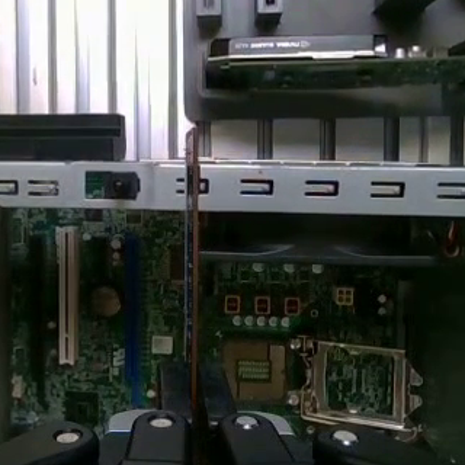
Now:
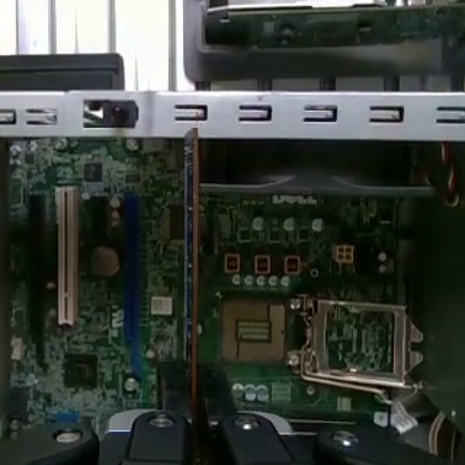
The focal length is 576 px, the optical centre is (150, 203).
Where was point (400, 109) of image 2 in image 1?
[401, 185]
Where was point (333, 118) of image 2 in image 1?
[334, 192]
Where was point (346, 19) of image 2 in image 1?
[346, 69]
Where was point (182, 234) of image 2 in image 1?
[182, 275]
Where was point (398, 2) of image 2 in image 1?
[399, 53]
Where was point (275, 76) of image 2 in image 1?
[276, 116]
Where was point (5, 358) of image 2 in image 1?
[5, 396]
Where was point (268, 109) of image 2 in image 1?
[269, 183]
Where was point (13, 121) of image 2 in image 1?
[15, 191]
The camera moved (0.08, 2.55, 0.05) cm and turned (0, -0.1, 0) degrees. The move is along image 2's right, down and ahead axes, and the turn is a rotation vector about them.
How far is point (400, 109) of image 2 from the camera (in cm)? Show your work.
In image 1: (401, 185)
Lens distortion: small
With the camera's turn undone = (401, 185) rotated by (0, 0.1, 0) degrees = (402, 185)
Shift in y = 185 - 109 = 76 px
Pixels from centre = 185 - 203 = -18 px
Depth = (focal length · move down - pixels from centre · move ahead) / shift = (576 · 2.55 - (-18) · 0.05) / 76 = (1468.8 - (-0.9)) / 76 = 1469.7 / 76 = 19.3 cm
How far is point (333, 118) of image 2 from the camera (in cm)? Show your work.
In image 1: (334, 192)
Lens distortion: small
With the camera's turn undone = (334, 192) rotated by (0, 0.1, 0) degrees = (335, 192)
Shift in y = 192 - 118 = 74 px
Pixels from centre = 192 - 203 = -11 px
Depth = (focal length · move down - pixels from centre · move ahead) / shift = (576 · 2.55 - (-11) · 0.05) / 74 = (1468.8 - (-0.55)) / 74 = 1469.35 / 74 = 19.9 cm
